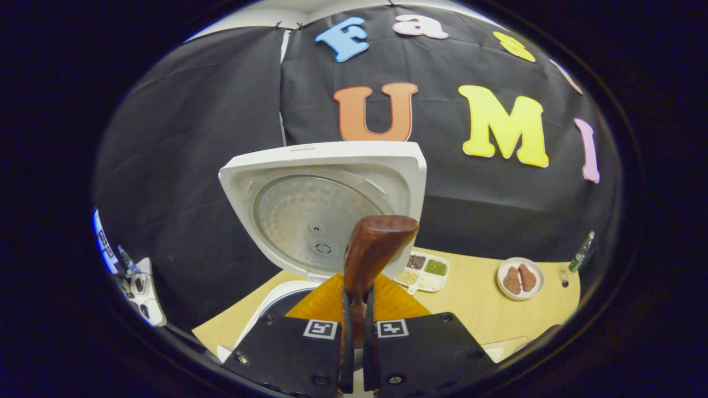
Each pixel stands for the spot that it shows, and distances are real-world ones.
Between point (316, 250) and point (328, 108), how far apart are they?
61.4 cm

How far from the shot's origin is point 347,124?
0.61 meters

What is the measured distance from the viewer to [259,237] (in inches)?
8.42

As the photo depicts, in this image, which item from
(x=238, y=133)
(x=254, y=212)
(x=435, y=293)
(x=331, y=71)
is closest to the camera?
(x=254, y=212)

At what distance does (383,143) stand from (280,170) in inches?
3.88

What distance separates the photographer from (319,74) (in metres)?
0.49

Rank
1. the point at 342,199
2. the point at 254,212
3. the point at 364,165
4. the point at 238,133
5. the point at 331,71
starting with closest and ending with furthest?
the point at 364,165 < the point at 342,199 < the point at 254,212 < the point at 331,71 < the point at 238,133

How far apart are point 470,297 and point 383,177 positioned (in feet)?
1.55

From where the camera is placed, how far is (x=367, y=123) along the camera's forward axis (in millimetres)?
598

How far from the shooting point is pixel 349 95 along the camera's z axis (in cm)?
55.8

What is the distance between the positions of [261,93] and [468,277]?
1049 millimetres

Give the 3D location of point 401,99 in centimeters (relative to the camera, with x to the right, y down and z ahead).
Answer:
(16.6, -41.8, 51.6)

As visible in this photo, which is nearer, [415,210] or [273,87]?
[415,210]

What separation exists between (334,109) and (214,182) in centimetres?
66.0

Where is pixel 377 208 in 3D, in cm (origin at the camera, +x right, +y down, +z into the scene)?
(2.1, 0.7, 16.9)

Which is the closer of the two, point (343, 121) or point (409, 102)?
point (409, 102)

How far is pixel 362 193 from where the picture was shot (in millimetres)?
161

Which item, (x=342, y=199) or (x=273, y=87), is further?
(x=273, y=87)

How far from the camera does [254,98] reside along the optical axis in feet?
1.67

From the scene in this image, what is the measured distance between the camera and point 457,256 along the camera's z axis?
51.6 centimetres

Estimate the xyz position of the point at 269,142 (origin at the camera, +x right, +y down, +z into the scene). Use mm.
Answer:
(-330, -259, 585)

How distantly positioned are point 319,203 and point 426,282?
1.388 ft

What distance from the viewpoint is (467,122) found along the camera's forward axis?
18.11 inches
